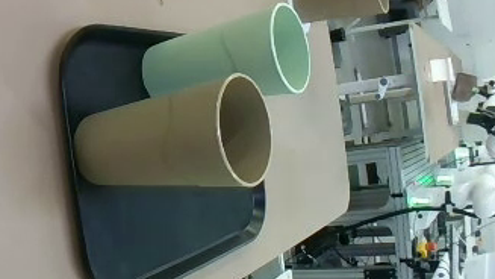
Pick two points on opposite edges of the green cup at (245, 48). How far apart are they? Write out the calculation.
Real size ≈ 16.6 cm
Edges: (147, 50), (307, 48)
Apparent size = √((307 - 147)² + (50 - 48)²) = 160 px
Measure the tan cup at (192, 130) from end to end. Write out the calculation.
Real size ≈ 16.7 cm
Edges: (77, 130), (270, 130)
Apparent size = 270 - 77 = 193 px
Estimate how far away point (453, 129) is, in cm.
281.6
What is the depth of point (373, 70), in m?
4.485
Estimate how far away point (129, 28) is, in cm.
56.2
